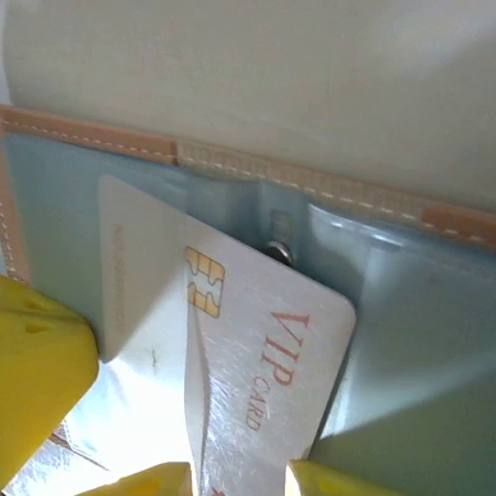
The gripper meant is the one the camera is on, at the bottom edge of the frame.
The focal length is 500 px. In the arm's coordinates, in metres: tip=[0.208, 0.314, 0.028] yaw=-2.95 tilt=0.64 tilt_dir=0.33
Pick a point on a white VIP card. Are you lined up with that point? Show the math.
White VIP card: at (255, 338)
Going straight down, the gripper lands at: (266, 456)
Error right in the picture ≈ -0.004 m
Error up in the picture ≈ 0.026 m
Picture right, in the arm's axes = (cos(yaw), sin(yaw)) = (cos(-2.95), sin(-2.95)) = (-0.982, -0.190)
Picture up, in the arm's axes = (-sin(yaw), cos(yaw)) = (0.190, -0.982)
Move = error right * picture right + error up * picture up = -0.004 * (-0.982, -0.190) + 0.026 * (0.190, -0.982) = (0.009, -0.025) m
Goal = tip + move = (0.208, 0.314) + (0.009, -0.025) = (0.217, 0.289) m
Distance to move = sqrt(0.009^2 + (-0.025)^2) = 0.027 m
Lined up (within 0.02 m)? 0.027 >= 0.02, so no
